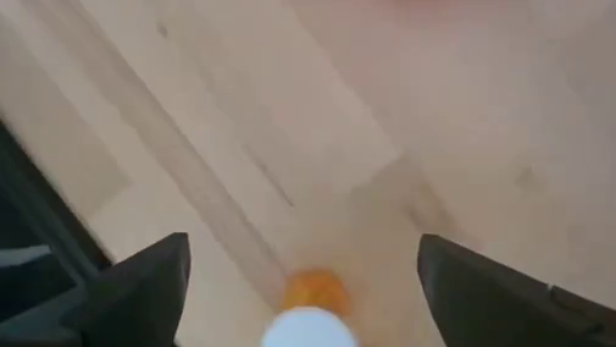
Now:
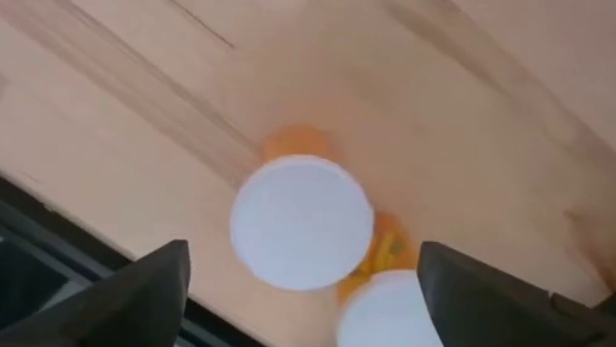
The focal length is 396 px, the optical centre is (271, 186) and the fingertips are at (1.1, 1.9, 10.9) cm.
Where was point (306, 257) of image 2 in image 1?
out of view
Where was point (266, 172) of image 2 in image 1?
[291, 316]
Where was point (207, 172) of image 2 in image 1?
[248, 286]
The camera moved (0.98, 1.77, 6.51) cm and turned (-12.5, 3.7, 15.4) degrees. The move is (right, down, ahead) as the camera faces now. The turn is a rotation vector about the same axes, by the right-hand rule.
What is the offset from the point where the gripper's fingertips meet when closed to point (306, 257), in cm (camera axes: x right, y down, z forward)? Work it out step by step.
Match in image 1: out of view, so can't triangulate
Depth ≈ 13.1 cm
Right of the camera = (x - centre x) × depth / focal length = (306 - 271) × 13.1 / 396 = 1.2 cm
Down from the camera = (y - centre y) × depth / focal length = (257 - 186) × 13.1 / 396 = 2.3 cm
From the fingertips = (right, down, depth) - fingertips = (1.2, 2.3, 13.1) - (1.1, 1.9, 10.9) = (0.1, 0.4, 2.2) cm
Would closing now pinch that exact spot? no
